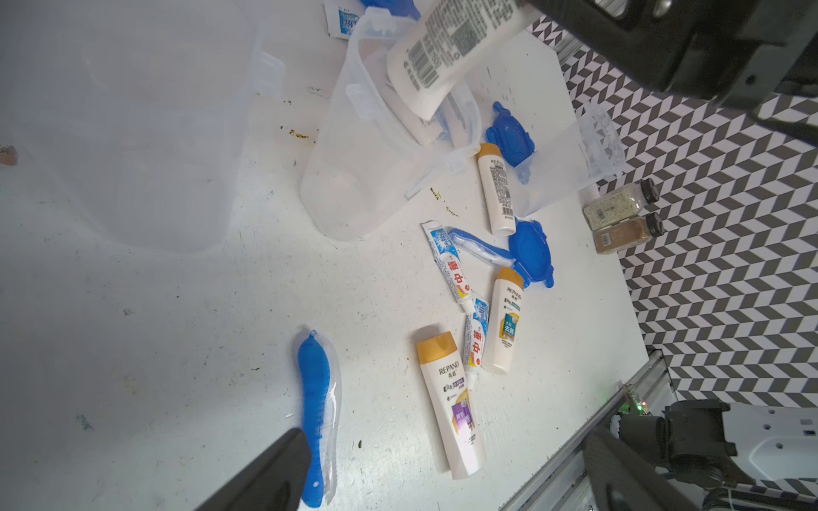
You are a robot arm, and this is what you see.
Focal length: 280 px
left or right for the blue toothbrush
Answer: Left.
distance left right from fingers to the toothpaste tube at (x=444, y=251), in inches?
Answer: 0.5 inches right.
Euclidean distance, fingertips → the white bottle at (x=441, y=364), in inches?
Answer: 6.7 inches.
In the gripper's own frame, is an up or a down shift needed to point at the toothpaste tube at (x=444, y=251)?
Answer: Down.
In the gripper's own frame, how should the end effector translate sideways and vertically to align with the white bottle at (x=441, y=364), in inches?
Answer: 0.3 inches right, 4.0 inches down.
